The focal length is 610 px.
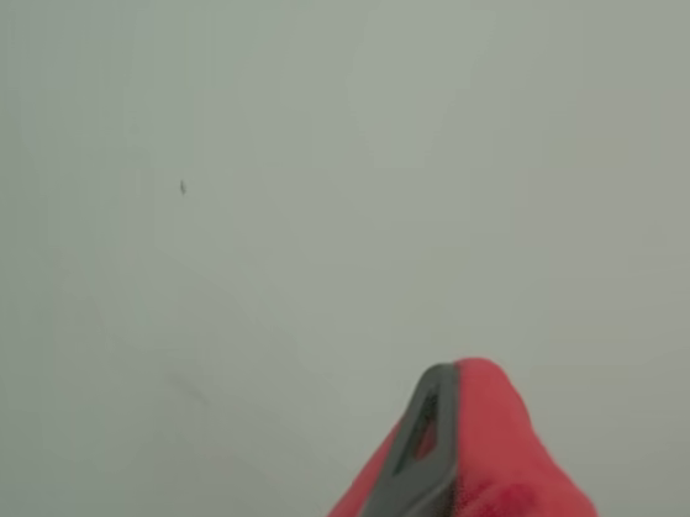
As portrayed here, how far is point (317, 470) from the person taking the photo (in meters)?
0.502

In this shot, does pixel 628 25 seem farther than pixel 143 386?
No

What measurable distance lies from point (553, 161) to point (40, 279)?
14.65 inches

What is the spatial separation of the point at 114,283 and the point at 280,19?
8.40 inches

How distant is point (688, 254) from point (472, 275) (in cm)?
18.0

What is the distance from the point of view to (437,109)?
434 mm

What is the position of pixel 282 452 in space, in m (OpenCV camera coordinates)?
(-0.052, 0.158, 0.498)

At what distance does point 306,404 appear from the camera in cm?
48.7

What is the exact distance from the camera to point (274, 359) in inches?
18.82

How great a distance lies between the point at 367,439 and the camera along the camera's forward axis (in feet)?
1.619

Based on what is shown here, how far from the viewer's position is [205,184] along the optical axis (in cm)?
44.9

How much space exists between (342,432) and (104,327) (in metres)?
0.191

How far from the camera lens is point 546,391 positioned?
48.2 centimetres

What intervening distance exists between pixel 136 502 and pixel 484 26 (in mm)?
451

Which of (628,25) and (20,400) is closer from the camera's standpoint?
(628,25)

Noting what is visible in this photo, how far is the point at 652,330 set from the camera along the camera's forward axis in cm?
46.8

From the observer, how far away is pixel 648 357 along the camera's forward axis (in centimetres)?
47.4

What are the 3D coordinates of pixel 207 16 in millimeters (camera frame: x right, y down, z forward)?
(-82, -150, 425)

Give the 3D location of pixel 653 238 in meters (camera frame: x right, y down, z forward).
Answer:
(0.242, -0.019, 0.449)

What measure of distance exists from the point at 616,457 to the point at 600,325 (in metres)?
0.134

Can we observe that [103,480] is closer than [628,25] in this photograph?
No
